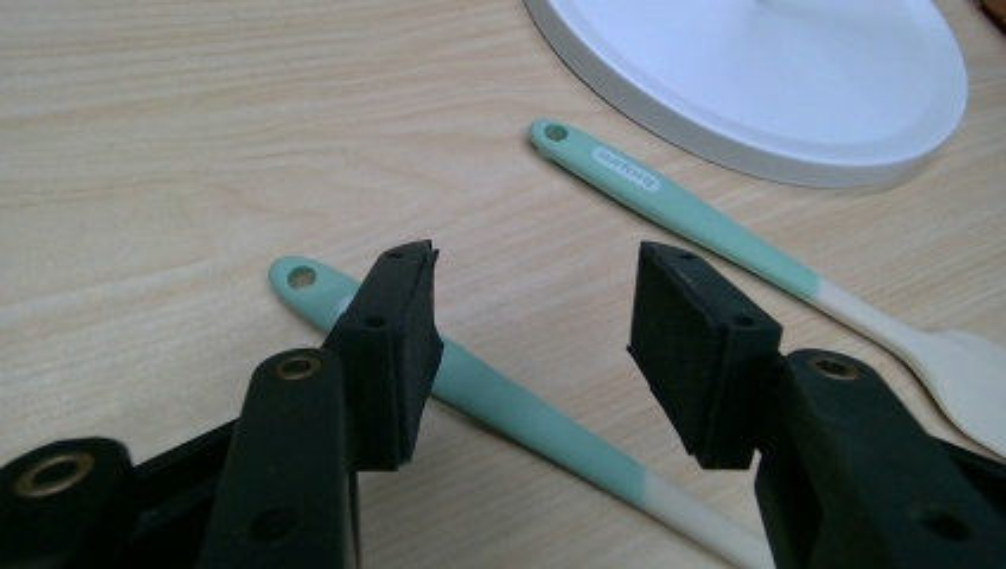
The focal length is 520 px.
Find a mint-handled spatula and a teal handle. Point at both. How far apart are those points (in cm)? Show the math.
Mint-handled spatula: pixel (954, 361), depth ~ 16.7 cm
Teal handle: pixel (591, 160), depth ~ 16.7 cm
Offset in the image plane ~ 13.6 cm
Depth offset = 16.7 - 16.7 = 0.0 cm
Straight-line distance = sqrt(offset in the image plane**2 + depth offset**2) = sqrt(13.6**2 + 0.0**2) = 13.6 cm
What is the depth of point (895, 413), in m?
0.064
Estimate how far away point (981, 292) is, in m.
0.185
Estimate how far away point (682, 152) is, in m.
0.188
